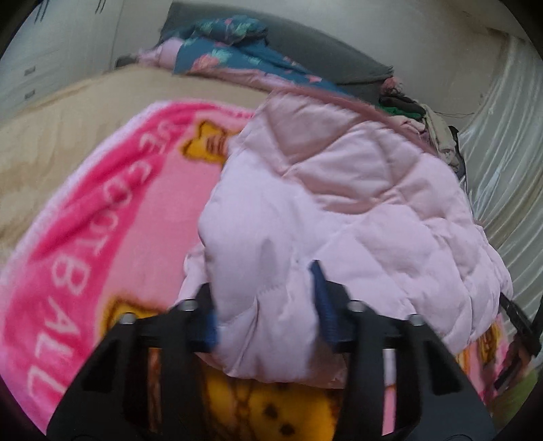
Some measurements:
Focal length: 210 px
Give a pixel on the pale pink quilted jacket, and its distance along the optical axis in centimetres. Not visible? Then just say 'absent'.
(x=356, y=210), 17 cm
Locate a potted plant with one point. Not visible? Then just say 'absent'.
absent
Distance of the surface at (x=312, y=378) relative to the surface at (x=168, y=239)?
They're about 17 cm apart.
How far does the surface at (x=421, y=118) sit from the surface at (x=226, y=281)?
About 197 cm.
